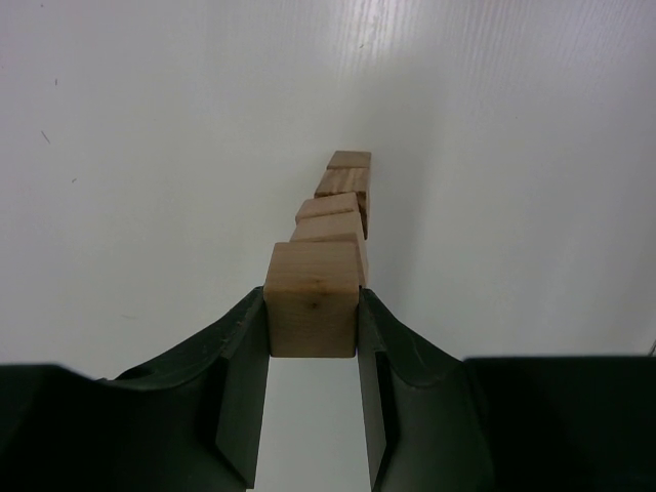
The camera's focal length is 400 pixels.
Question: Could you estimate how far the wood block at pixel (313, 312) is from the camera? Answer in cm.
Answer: 12.9 cm

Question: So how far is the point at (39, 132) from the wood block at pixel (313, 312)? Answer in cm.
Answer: 36.2 cm

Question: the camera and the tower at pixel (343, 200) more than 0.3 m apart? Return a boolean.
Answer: False

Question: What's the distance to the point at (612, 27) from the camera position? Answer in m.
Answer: 0.277 m

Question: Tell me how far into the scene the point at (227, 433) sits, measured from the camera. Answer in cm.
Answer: 8.4 cm

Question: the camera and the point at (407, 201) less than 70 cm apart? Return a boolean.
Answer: True

